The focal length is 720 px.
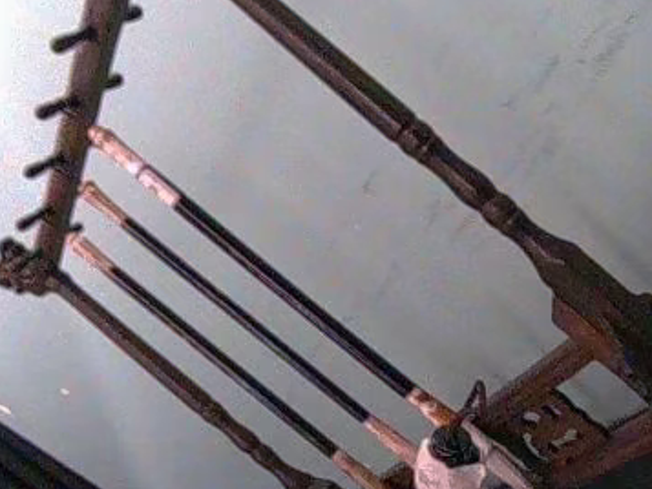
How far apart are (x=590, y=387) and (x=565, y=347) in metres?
0.19

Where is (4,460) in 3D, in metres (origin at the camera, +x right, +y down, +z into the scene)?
(-0.442, 0.302, 1.036)

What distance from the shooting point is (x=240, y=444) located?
1.449ft

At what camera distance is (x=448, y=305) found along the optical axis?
0.47m

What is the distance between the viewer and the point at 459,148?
0.40m

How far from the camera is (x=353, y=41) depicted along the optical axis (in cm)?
38.9

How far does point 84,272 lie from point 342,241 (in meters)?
0.29

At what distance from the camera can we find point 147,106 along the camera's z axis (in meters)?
0.51

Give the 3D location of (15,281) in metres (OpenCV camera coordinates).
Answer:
(-0.192, 0.024, 0.475)

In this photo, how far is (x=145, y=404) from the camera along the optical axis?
0.80 m

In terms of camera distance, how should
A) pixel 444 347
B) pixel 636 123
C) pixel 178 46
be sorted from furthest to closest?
pixel 444 347
pixel 178 46
pixel 636 123

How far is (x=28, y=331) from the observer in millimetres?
830

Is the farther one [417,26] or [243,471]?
[243,471]

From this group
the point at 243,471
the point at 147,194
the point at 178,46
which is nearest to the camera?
the point at 178,46

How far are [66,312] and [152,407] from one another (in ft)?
0.45

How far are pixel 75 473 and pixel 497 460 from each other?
0.87 meters

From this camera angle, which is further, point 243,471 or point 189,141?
point 243,471

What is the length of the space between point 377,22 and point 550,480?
24.3 cm

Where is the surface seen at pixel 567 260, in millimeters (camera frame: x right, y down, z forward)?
(89, 6, 256)

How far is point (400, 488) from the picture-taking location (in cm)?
38.6

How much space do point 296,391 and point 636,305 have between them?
0.41 m

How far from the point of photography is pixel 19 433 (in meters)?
1.05

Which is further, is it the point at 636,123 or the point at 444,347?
the point at 444,347
